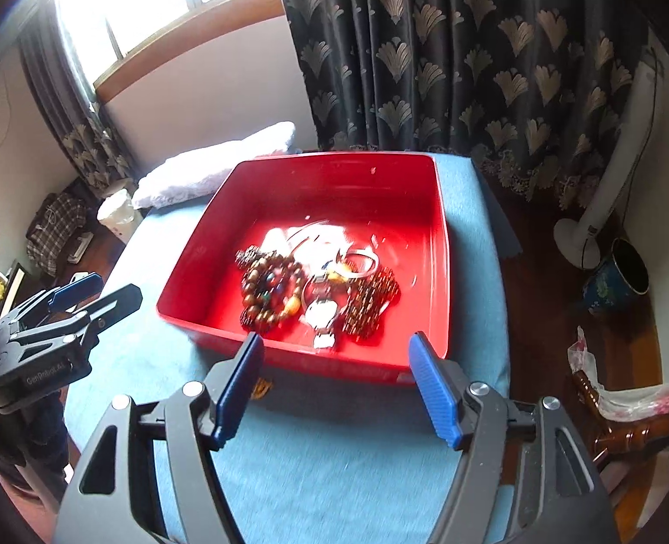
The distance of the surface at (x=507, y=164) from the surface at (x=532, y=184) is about 13cm.
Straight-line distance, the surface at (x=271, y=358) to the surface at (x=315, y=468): 10cm.
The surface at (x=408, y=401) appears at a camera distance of 19cm.
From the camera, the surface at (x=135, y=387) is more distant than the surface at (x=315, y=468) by 5cm.
